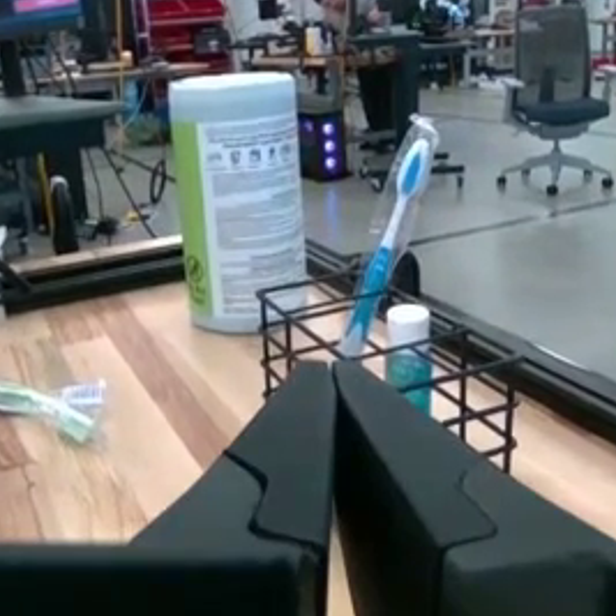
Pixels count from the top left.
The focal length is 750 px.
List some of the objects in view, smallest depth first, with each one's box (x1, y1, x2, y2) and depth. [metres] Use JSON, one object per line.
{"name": "small blue bottle", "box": [385, 305, 434, 418], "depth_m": 0.399}
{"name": "blue toothbrush", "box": [339, 138, 431, 358], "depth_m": 0.409}
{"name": "plastic wrapped toothbrush", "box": [339, 115, 441, 358], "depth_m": 0.410}
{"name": "black computer tower", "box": [298, 111, 348, 182], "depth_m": 4.842}

